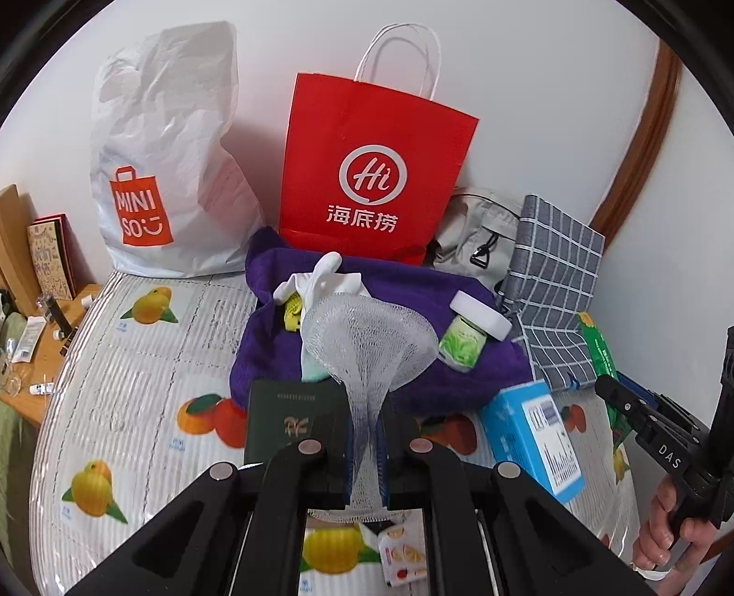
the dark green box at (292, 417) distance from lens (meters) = 0.198
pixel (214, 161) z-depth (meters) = 0.242
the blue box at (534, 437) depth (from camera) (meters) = 0.238
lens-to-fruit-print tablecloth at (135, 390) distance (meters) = 0.217
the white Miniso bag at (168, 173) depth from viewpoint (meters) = 0.211
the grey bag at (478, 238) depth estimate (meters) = 0.438
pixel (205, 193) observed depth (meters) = 0.249
